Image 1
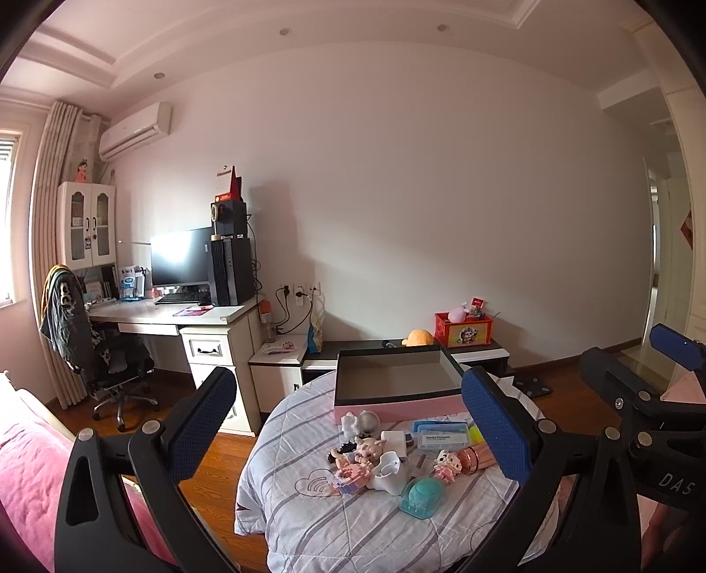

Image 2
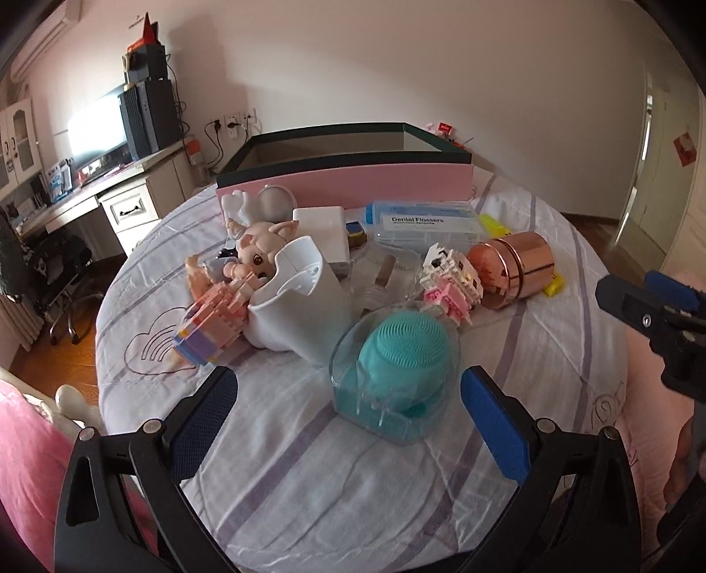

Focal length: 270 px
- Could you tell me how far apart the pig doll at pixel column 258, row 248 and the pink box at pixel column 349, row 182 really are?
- around 0.14 metres
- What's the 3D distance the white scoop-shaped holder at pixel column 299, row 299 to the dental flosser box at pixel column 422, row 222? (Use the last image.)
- around 0.12 metres
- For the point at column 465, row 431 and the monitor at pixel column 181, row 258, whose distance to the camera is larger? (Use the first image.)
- the monitor at pixel column 181, row 258
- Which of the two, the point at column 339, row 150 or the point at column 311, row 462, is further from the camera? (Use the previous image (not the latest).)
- the point at column 339, row 150
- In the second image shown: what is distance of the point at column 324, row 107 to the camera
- around 1.17 metres
